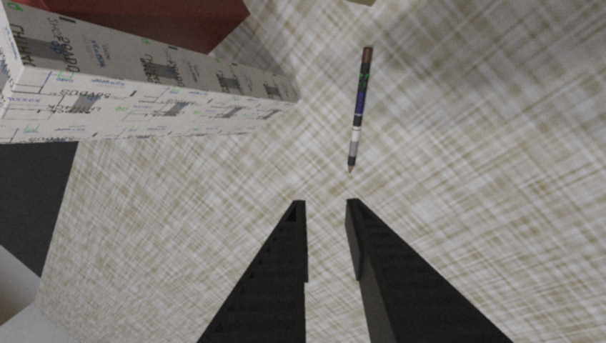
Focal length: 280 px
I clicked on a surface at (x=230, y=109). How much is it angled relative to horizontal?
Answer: Roughly 70 degrees
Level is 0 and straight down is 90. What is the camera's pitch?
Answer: Roughly 56 degrees
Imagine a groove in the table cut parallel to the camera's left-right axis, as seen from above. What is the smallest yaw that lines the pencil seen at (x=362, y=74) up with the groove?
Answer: Roughly 87 degrees
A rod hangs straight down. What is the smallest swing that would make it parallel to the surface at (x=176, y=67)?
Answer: Roughly 0 degrees
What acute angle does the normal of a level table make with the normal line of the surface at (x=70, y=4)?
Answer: Roughly 90 degrees
